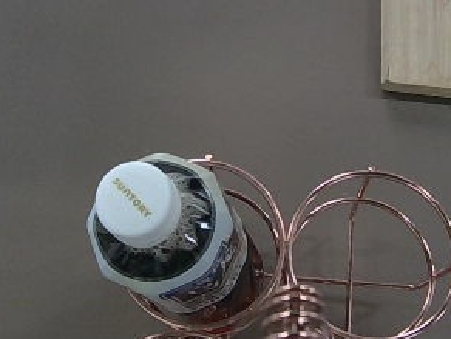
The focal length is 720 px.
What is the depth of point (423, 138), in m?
0.524
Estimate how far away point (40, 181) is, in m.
0.493
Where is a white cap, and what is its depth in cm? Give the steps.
Location: (136, 202)
Edges: (107, 173), (168, 235)
Size in pixels = √((168 - 107)² + (235 - 173)²) = 87 px
Physical size ≈ 3.6 cm
Depth = focal length · physical size / size in pixels = 720 · 3.6 / 87 = 29.8 cm
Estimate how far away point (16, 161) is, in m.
0.496
